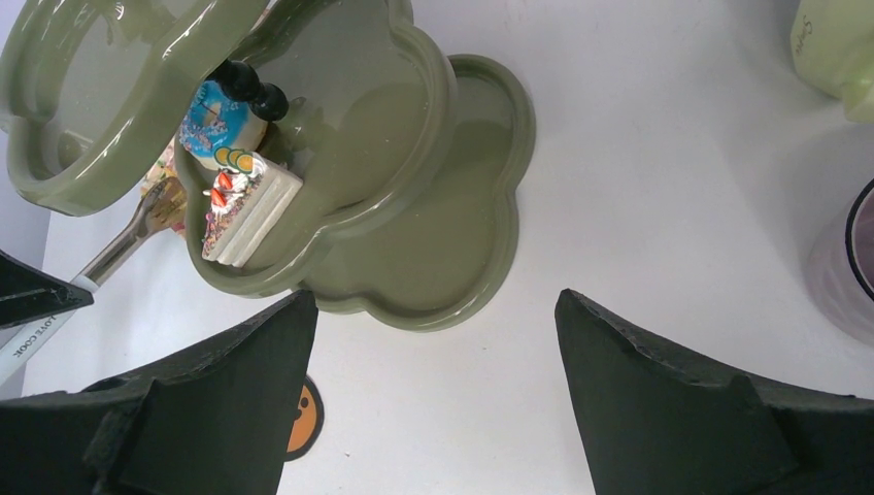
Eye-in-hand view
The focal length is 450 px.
the cake slice at (256,188) left or right of hand ... left
lateral move to align with the donut at (223,126) (inches; positive means right) ... -5.6
the cake slice at (256,188) approach depth from the jaw tips (inches) ... 4.5
